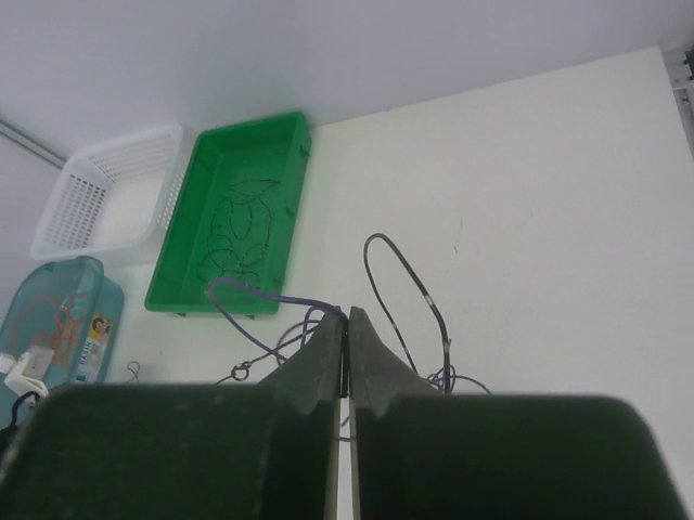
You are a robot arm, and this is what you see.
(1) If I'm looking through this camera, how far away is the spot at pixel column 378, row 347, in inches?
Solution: 4.0 in
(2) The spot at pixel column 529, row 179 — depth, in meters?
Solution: 0.596 m
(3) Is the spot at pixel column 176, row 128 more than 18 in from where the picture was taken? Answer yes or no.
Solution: Yes
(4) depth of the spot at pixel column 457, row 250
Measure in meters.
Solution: 0.596 m
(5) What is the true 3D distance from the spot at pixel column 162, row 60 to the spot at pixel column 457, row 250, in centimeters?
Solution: 56.8 cm
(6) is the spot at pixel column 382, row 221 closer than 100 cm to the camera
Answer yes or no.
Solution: Yes
